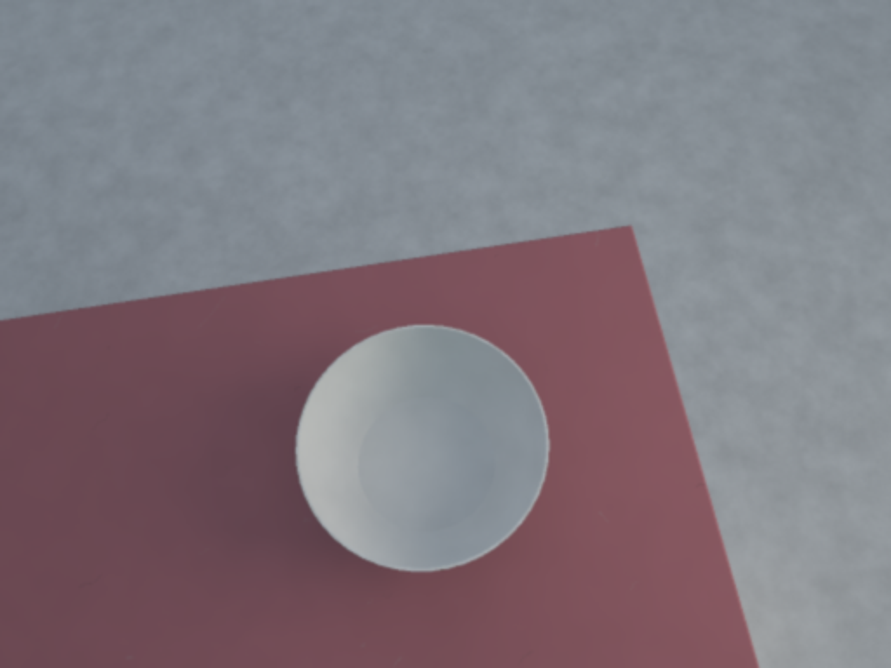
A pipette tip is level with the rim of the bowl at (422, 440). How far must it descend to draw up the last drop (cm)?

Approx. 5.1 centimetres

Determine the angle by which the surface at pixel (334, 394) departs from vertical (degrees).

Approx. 25 degrees

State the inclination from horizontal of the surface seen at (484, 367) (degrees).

Approx. 62 degrees

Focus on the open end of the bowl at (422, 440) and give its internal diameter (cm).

Approx. 14.9 centimetres

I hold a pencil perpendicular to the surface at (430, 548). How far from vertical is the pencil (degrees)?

Approx. 50 degrees

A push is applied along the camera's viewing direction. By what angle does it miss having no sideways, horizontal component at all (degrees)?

Approx. 24 degrees

